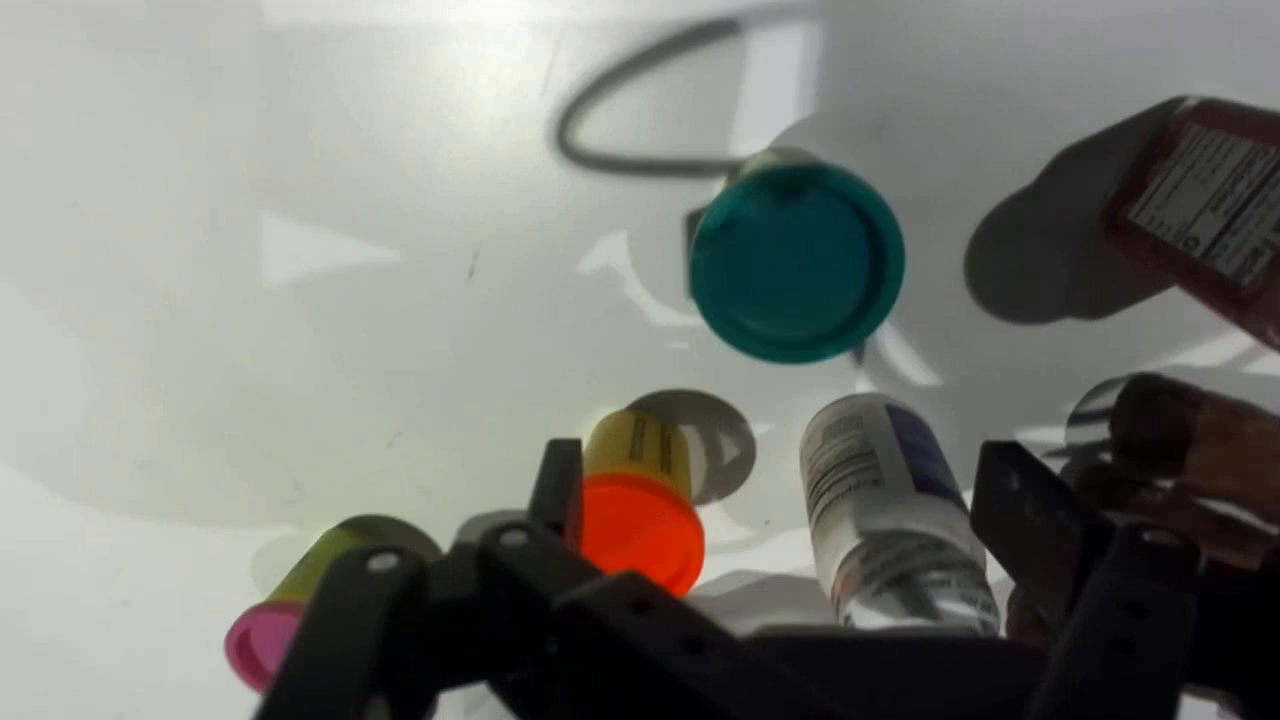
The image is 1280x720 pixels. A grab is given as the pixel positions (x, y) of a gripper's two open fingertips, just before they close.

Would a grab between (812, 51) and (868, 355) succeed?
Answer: Yes

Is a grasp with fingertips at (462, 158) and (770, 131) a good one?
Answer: No

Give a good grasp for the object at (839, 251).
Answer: [[658, 267], [925, 195]]

